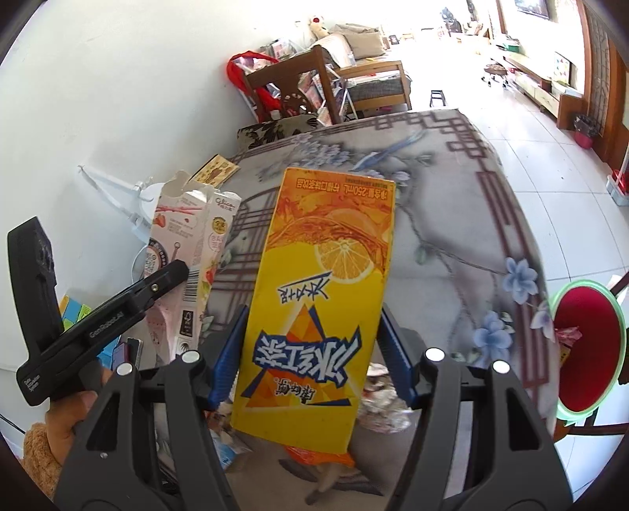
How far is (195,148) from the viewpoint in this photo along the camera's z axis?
0.808 metres

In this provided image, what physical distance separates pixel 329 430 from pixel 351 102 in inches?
84.08

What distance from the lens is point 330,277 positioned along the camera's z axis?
10.2 cm

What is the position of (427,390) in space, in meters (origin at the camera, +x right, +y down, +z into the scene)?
(0.038, 0.047, 0.063)

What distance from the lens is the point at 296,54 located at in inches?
55.12

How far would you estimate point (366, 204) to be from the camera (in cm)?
11.0

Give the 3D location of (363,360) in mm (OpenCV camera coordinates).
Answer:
(21, 46, 90)

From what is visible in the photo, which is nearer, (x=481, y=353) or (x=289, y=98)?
(x=481, y=353)

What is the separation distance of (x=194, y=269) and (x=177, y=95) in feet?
2.936

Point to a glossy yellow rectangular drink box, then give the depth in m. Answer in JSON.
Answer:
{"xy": [315, 298], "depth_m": 0.100}

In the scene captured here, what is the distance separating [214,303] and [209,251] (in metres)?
0.246

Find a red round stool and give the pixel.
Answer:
(586, 346)

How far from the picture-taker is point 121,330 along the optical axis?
10.0 centimetres

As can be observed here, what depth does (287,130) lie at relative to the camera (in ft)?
2.572

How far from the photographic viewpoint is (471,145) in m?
0.382

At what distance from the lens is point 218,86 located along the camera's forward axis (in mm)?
883

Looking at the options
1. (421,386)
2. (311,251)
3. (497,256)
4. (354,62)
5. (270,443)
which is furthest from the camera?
(354,62)

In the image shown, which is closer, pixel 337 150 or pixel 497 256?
pixel 497 256

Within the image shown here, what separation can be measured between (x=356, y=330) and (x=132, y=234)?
737mm
